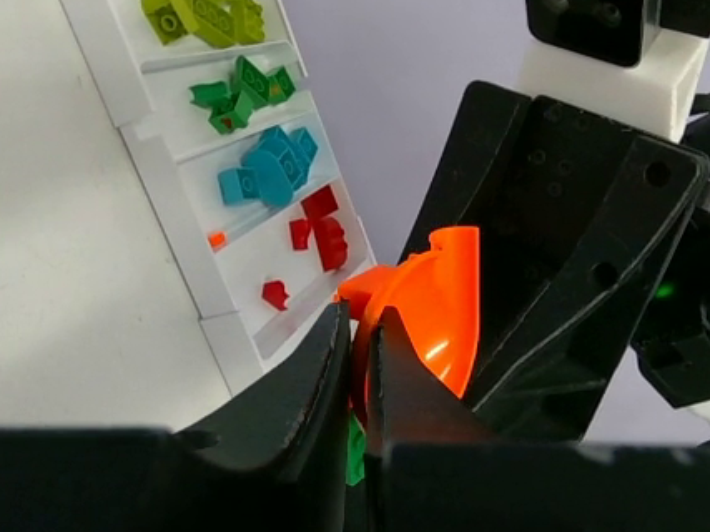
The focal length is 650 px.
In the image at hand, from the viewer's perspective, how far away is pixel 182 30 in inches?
22.43

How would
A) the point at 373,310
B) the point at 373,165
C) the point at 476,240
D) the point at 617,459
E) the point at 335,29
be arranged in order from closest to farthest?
the point at 617,459, the point at 373,310, the point at 476,240, the point at 335,29, the point at 373,165

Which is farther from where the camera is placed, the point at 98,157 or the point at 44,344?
the point at 98,157

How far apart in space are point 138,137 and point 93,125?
33 millimetres

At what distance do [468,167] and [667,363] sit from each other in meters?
0.160

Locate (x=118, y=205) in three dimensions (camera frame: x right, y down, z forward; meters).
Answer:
(-0.178, -0.046, 0.499)

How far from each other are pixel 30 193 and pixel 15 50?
0.100 metres

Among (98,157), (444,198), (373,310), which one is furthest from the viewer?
(98,157)

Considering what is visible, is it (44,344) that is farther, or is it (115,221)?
(115,221)

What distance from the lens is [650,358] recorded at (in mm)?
295

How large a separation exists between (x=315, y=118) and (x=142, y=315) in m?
0.328

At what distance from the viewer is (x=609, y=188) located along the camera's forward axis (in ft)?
0.606

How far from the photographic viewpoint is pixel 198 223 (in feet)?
1.700

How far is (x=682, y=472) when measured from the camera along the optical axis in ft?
0.108

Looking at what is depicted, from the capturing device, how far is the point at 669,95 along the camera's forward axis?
19.3 centimetres

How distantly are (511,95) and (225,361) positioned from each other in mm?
411

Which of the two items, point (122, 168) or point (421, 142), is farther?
point (421, 142)

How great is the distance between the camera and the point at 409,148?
2.522 ft

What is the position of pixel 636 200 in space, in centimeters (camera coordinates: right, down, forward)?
(8.0, -1.9, 18.0)

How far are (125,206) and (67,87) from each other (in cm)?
9.6

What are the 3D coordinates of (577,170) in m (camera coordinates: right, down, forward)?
(0.071, -0.030, 0.202)

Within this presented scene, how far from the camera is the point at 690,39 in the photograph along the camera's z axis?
192 mm

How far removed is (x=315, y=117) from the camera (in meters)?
0.729
